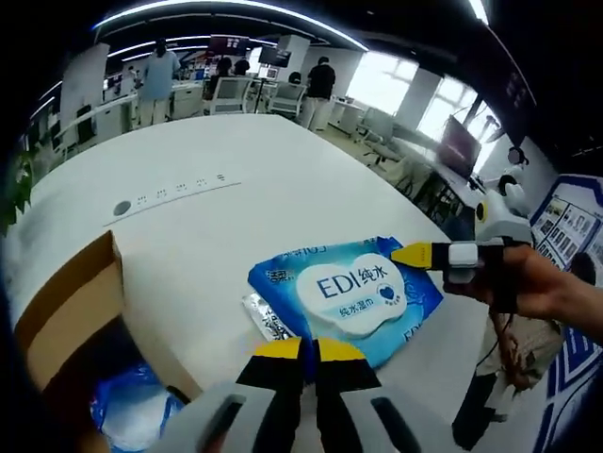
Range to the wipes pack at 348,298? Tell me briefly.
Answer:
The wipes pack at 348,298 is at a depth of 141 millimeters.
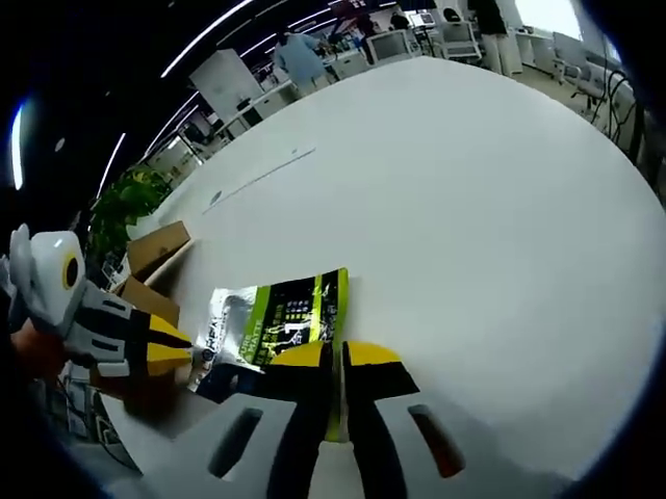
Range to the white table at 468,208? Tell me briefly.
Answer:
The white table at 468,208 is at a depth of 145 millimeters.
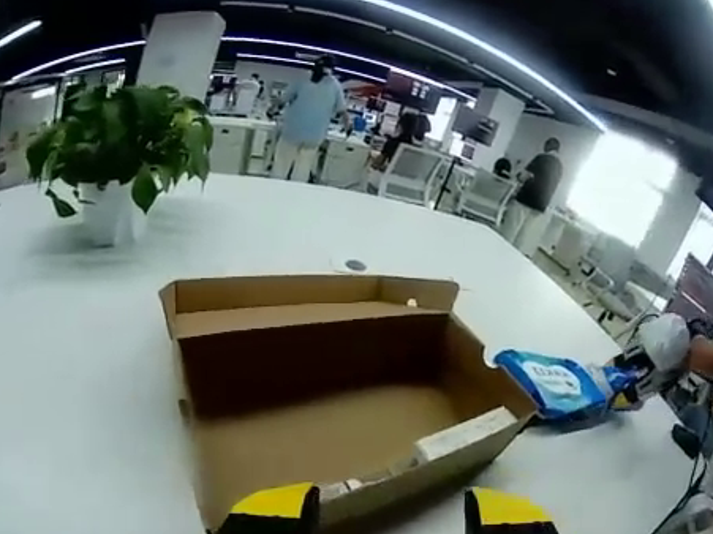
Range to the small round disc at 354,264? Tell me briefly.
Answer:
The small round disc at 354,264 is at a depth of 622 millimeters.
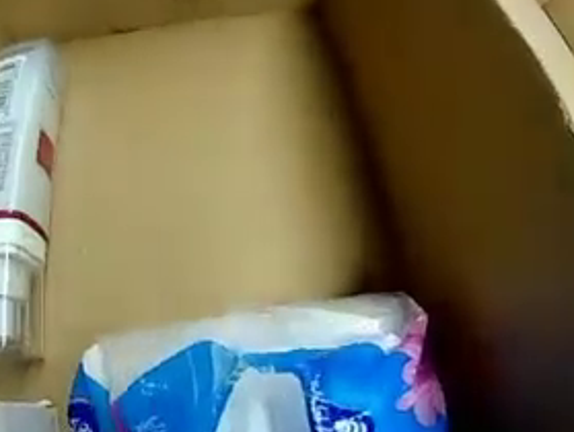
Range to the box floor at 198,169? Tell me briefly.
Answer:
The box floor at 198,169 is at a depth of 151 millimeters.
